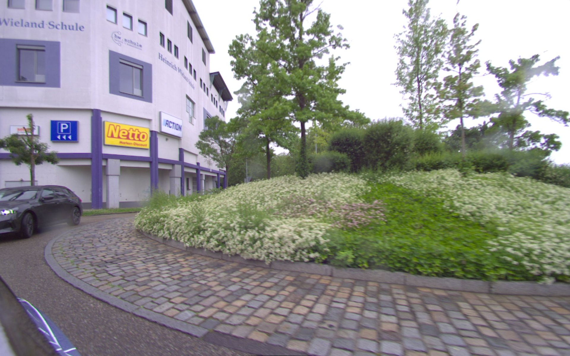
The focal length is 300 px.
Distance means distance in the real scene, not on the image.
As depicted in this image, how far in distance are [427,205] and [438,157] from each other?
20.0 ft

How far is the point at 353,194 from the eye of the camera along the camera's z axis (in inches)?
248

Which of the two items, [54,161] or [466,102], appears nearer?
[466,102]

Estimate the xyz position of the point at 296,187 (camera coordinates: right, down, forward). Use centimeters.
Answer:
(42, 28, 792)

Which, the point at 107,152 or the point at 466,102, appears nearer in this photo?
the point at 466,102

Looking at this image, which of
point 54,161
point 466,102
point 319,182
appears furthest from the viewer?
point 54,161

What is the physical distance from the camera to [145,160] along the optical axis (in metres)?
27.2

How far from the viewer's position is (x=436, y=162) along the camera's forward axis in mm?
11084

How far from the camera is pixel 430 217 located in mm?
5383

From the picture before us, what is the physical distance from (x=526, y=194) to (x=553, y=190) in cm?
157

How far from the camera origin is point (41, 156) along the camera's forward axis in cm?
2032

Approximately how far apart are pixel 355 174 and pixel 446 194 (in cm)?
257

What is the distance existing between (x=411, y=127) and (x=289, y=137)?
5.94 metres

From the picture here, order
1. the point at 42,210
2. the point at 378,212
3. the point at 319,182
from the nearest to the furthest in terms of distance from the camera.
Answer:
the point at 378,212 → the point at 319,182 → the point at 42,210

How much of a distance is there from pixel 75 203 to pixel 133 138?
1638cm

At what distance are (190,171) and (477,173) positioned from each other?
39.7 metres

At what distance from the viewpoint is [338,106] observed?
30.4 ft

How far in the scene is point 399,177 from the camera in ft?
26.6

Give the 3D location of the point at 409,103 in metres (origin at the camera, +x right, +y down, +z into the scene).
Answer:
(7.86, -4.33, 18.02)

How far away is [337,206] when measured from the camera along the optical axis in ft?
19.6

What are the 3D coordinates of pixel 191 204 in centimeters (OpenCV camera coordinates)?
(-215, 65, 717)

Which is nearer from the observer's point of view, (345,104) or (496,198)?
(496,198)

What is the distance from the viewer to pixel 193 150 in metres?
37.8
